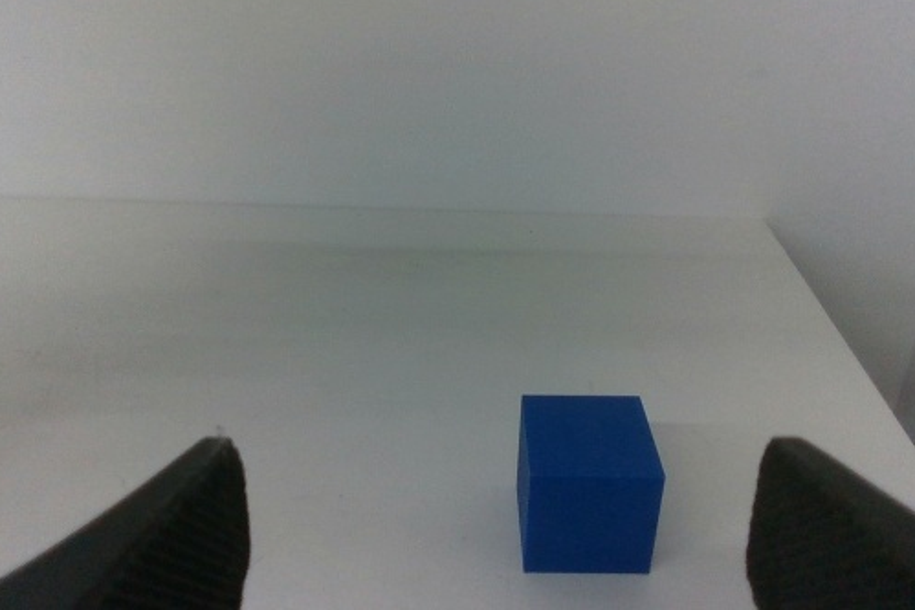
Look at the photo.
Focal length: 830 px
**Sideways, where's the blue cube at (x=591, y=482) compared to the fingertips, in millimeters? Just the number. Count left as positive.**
-44

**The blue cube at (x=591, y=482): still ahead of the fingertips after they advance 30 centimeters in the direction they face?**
No.

